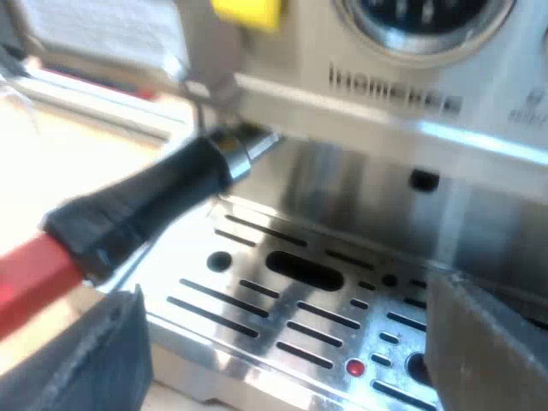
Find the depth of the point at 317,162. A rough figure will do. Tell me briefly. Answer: Maybe 13 inches.
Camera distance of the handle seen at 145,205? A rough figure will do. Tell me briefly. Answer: 10 inches, roughly.
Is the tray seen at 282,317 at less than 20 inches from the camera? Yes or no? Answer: Yes
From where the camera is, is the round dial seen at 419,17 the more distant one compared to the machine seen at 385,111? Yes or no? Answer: No
